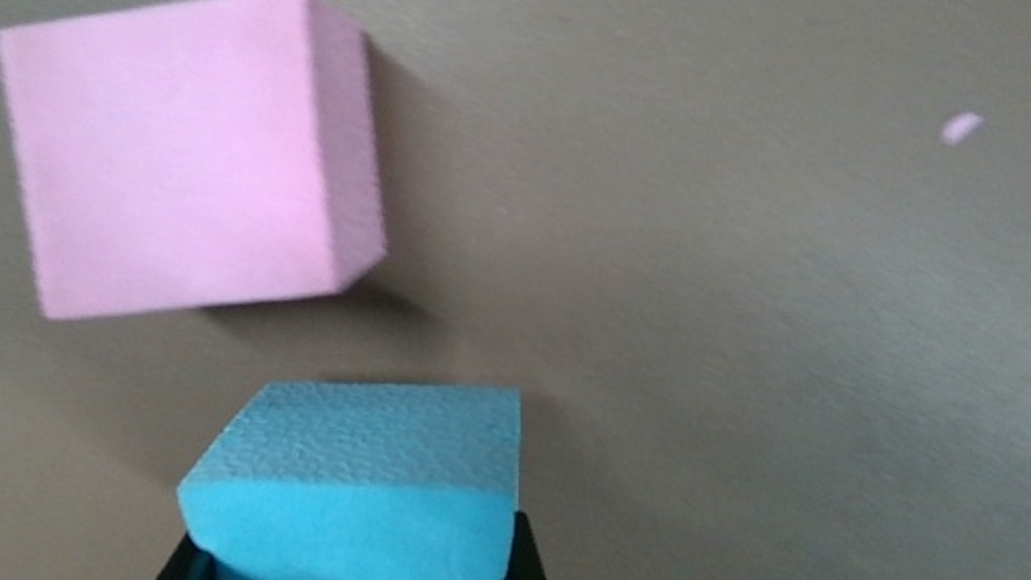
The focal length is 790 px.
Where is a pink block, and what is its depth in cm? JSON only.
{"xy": [172, 156], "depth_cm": 15.6}
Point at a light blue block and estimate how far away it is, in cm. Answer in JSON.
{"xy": [356, 532], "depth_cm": 13.2}
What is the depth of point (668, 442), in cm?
21.3
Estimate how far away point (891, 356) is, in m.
0.20
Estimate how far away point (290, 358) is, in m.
0.22
